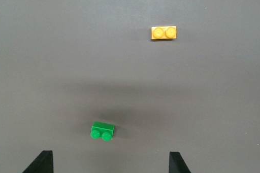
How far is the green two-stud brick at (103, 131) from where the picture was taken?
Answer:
55.9 cm
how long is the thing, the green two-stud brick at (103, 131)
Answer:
6.5 cm
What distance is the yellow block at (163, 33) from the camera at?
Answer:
49.1 cm
